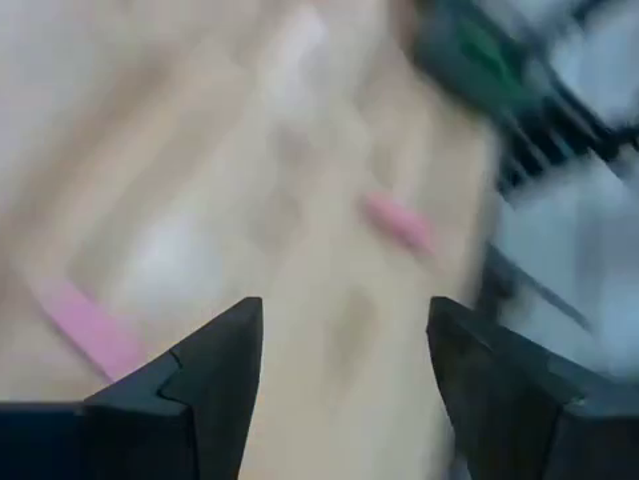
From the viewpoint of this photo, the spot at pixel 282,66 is 45.5cm away.
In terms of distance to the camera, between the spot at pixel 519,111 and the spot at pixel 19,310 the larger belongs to the spot at pixel 519,111.
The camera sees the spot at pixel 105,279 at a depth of 29.5cm.
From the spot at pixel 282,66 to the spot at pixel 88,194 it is 24.6cm.
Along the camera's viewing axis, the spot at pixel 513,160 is 81.7cm out.
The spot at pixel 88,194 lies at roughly 30.9cm from the camera.
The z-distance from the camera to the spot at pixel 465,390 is 8.5cm.
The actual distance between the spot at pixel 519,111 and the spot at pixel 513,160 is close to 24.3cm.
